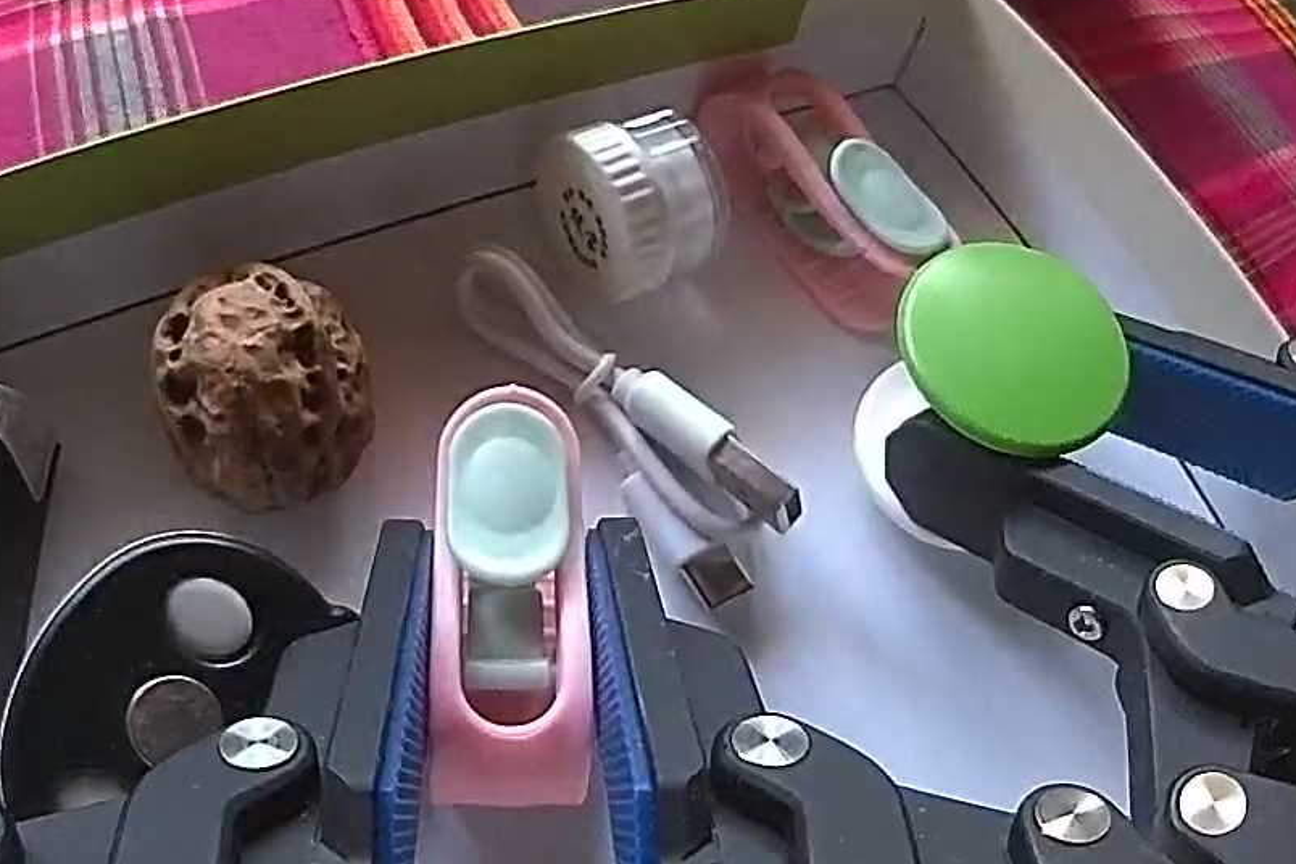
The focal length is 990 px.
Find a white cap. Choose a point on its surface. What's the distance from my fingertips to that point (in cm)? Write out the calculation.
Where the fingertips would meet: at (501, 556), depth ≈ 13.1 cm
White cap: at (634, 210), depth ≈ 13.8 cm
Ahead = object depth - fingertip depth = 13.8 - 13.1 = 0.7 cm
Right of the fingertips ≈ 1.8 cm
Down from the fingertips ≈ -4.7 cm
Total distance = sqrt(ahead^2 + right^2 + down^2) = sqrt(0.7^2 + 1.8^2 + (-4.7)^2) = 5.1 cm
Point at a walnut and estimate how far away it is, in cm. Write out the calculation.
Pixel: (266, 413)
Edge pixels: (158, 406), (366, 364)
Size in the image = sqrt((366 - 158)^2 + (406 - 364)^2) = 212 px
Real size ≈ 2.7 cm
Depth = focal length * real size / size in the image = 990 * 2.7 / 212 = 12.6 cm
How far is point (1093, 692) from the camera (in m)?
0.126
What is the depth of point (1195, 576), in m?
0.087
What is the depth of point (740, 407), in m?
0.149
